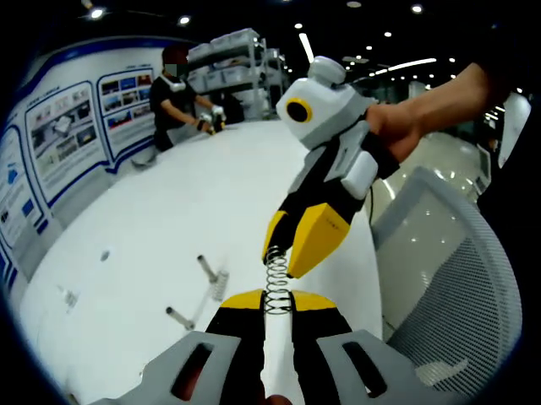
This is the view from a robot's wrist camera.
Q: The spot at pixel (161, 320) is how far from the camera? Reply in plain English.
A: About 7.5 inches from the camera.
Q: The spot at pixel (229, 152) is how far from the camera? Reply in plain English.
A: About 31.6 inches from the camera.
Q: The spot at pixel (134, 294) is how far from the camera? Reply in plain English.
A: About 8.7 inches from the camera.
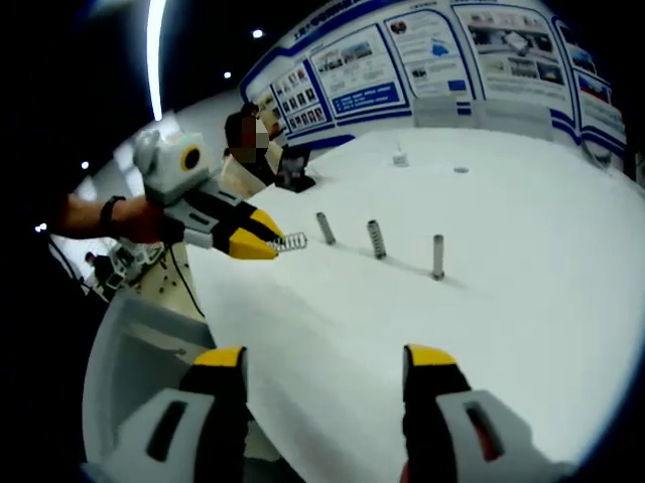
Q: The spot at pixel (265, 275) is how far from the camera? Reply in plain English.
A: About 13.6 inches from the camera.
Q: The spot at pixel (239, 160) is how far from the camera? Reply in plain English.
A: About 36.5 inches from the camera.
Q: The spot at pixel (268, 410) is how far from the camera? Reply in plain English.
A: About 6.4 inches from the camera.
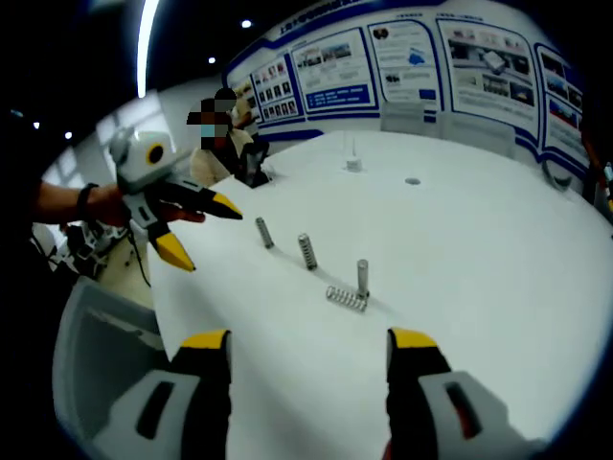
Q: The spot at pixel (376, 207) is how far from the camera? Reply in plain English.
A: About 14.6 inches from the camera.
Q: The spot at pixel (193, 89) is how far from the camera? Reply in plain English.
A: About 119.5 inches from the camera.
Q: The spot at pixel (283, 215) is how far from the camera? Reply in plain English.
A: About 16.6 inches from the camera.
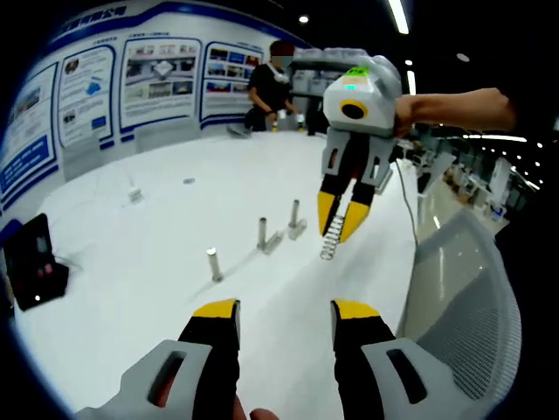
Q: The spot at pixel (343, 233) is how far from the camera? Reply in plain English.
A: About 7.2 inches from the camera.
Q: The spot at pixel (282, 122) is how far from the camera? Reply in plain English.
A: About 58.6 inches from the camera.
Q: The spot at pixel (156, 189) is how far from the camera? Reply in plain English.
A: About 16.9 inches from the camera.
